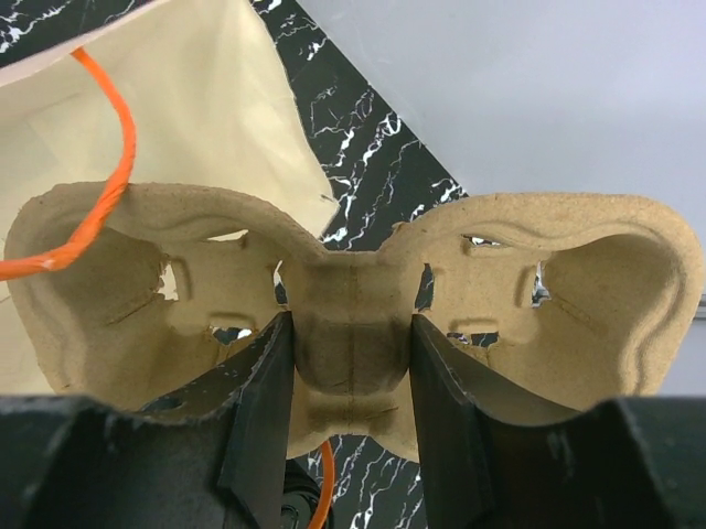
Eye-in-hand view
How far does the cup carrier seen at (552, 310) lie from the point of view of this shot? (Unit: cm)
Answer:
16.4 centimetres
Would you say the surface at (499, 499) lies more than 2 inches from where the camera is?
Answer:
yes
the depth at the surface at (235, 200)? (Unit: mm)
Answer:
115 millimetres
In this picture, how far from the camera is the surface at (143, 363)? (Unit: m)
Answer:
0.162 metres
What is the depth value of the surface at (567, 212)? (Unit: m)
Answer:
0.115 metres
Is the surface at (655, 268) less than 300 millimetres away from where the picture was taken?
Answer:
yes
